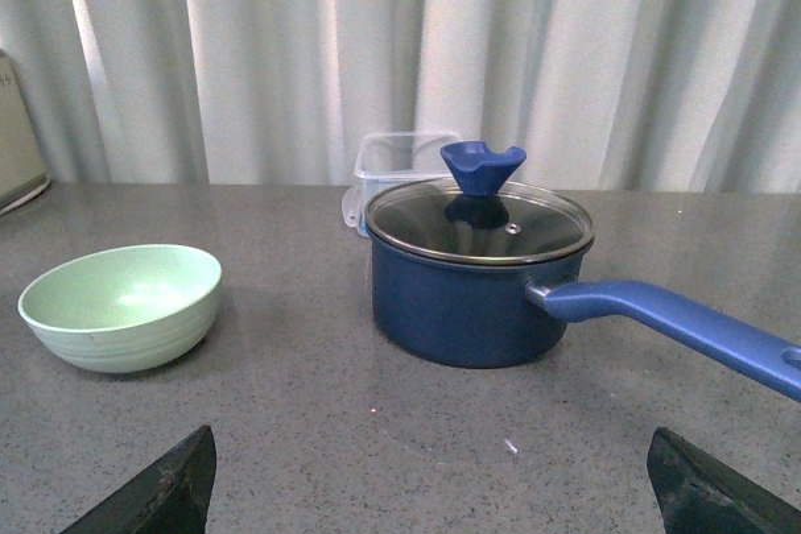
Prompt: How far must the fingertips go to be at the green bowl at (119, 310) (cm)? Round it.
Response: 40

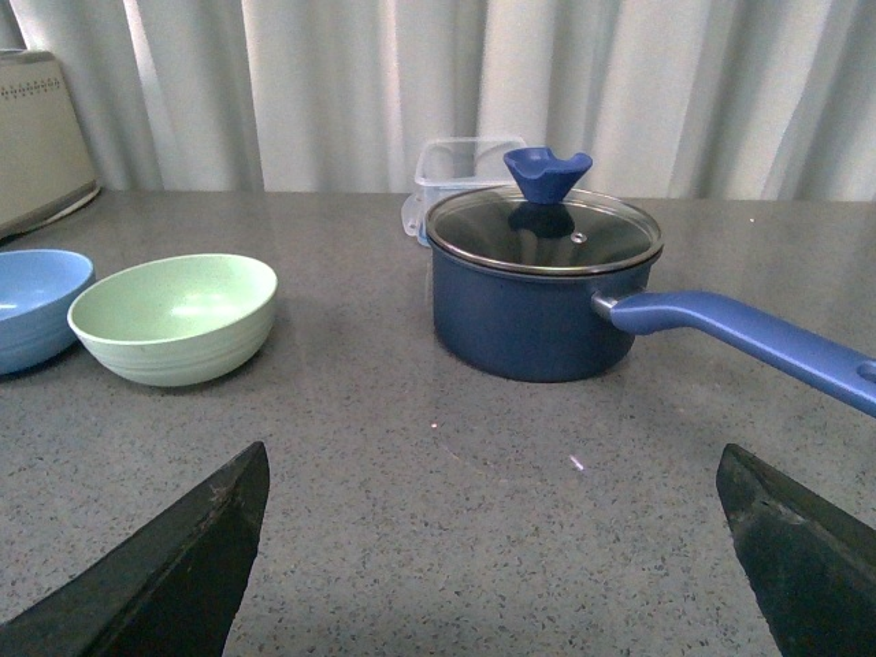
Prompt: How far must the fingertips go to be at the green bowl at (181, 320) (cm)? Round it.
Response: 40

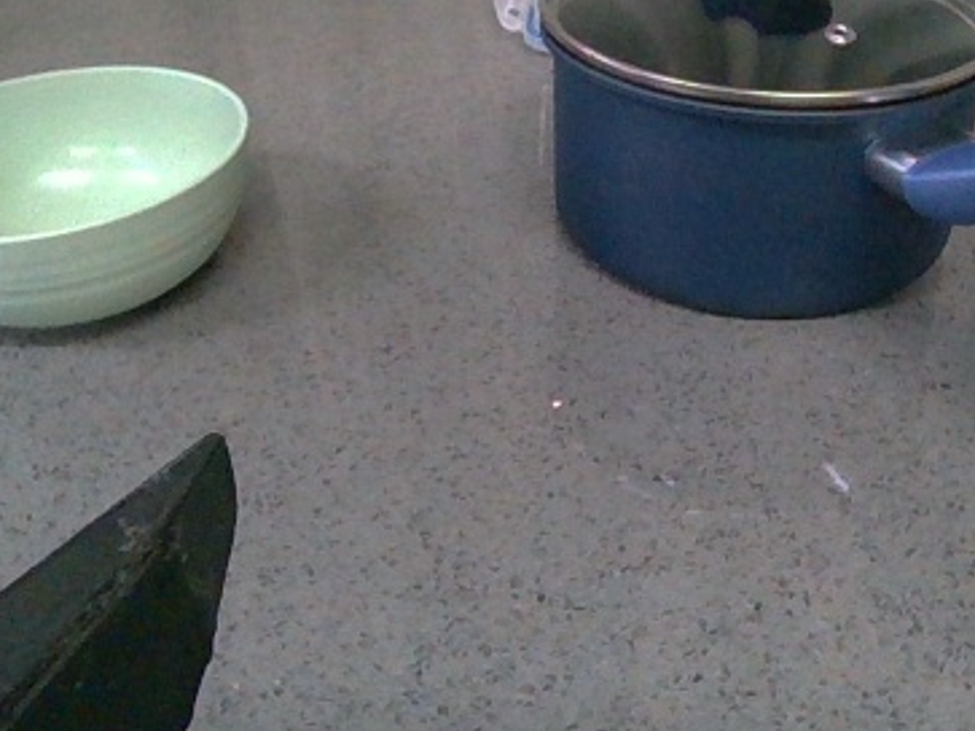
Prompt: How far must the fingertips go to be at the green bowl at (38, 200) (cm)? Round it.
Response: 40

